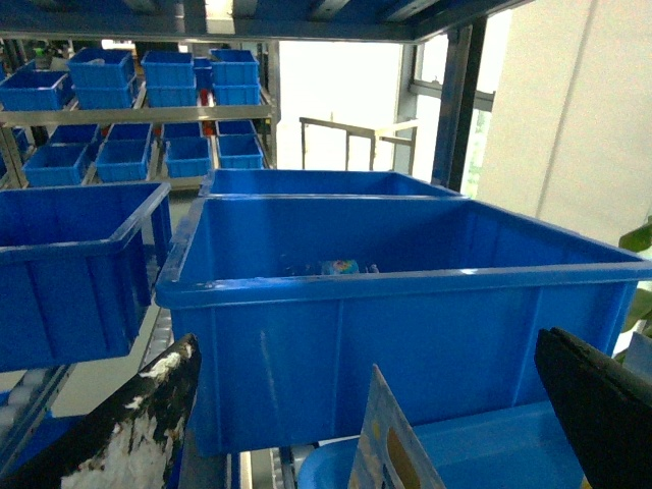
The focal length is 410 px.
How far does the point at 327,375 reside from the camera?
353 millimetres

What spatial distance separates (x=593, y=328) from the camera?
423 mm

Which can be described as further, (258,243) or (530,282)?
(258,243)

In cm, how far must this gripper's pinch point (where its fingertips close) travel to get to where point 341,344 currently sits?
25.0

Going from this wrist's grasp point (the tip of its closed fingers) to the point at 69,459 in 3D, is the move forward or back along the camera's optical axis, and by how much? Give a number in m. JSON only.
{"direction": "back", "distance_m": 0.038}

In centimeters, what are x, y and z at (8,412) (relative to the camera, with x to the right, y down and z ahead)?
(-37.3, 18.3, 46.2)

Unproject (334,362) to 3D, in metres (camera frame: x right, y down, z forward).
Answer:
(-0.001, 0.094, 0.349)

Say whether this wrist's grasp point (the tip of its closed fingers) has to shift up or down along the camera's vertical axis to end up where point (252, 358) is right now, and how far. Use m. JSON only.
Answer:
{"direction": "down", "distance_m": 0.063}

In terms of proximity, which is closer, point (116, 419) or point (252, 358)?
point (116, 419)

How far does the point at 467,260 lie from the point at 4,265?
66.2 cm

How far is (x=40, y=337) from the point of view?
20.33 inches

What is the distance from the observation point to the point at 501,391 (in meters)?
0.415

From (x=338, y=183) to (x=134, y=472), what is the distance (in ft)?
3.061

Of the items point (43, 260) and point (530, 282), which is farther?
point (43, 260)

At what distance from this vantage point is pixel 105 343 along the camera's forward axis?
542mm

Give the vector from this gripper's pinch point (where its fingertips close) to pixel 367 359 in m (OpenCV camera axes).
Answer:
(0.018, 0.071, 0.256)

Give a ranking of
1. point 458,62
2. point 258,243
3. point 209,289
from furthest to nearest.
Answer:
point 458,62 > point 258,243 > point 209,289

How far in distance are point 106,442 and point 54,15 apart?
86.3 cm

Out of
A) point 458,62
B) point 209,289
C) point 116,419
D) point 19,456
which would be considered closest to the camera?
point 116,419

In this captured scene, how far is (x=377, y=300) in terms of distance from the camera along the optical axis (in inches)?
13.26

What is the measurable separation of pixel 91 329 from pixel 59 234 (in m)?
0.435

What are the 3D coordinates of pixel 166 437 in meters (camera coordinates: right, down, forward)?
(-0.034, 0.038, 0.082)

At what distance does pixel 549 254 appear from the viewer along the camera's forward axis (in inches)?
21.37

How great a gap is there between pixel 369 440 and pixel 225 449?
0.516ft

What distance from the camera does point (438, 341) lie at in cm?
37.1

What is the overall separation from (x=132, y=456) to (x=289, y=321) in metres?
0.255

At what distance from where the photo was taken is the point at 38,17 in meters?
0.677
